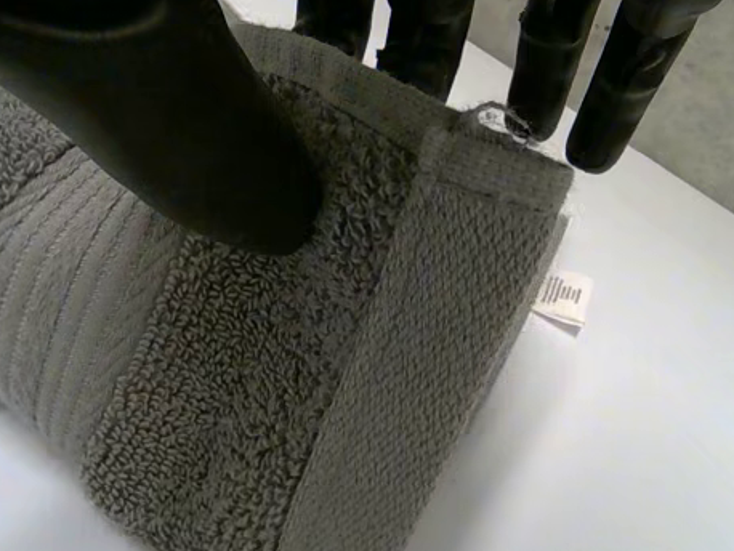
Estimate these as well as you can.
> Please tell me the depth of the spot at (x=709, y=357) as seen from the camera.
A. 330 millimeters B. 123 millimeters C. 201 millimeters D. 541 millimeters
A.
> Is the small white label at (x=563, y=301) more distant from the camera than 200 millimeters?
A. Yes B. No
A.
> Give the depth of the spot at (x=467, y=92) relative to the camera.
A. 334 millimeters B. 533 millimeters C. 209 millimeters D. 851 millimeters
B.
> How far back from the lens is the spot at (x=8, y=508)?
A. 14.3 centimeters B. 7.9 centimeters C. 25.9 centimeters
A.
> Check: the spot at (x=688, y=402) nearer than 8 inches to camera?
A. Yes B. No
B.
